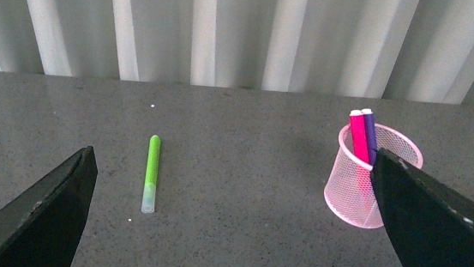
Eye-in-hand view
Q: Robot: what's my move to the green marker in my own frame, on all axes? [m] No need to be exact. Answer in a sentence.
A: In the end effector's own frame, reaching the green marker takes a move of 0.07 m left, 0.26 m down and 0.23 m forward.
